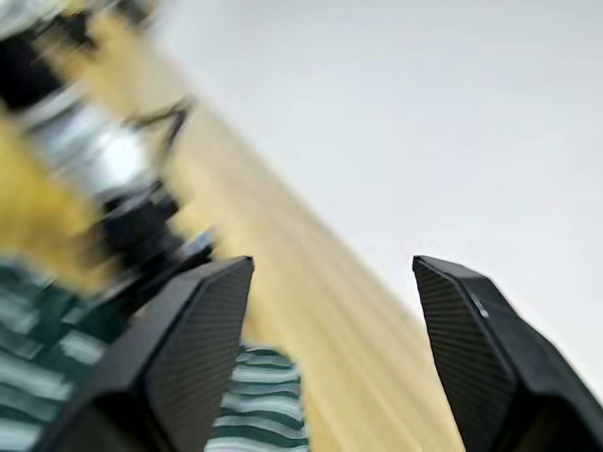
What depth does the camera see the spot at (x=106, y=424) at? I need it in centimetres. No need to be exact. Say it as you would aloud. Five centimetres.
Find the distance between the spot at (x=498, y=178) and the camera. I need it in centimetres. No need to be exact. Say it as you would aloud. Sixty-two centimetres.
For this photo, is the spot at (x=304, y=103) or the spot at (x=49, y=302) closer to the camera? The spot at (x=49, y=302).
please estimate depth for the spot at (x=489, y=178)
I need it in centimetres. No need to be exact. Say it as you would aloud. Sixty-two centimetres.
the spot at (x=262, y=286) or the spot at (x=56, y=245) nearer to camera The spot at (x=56, y=245).
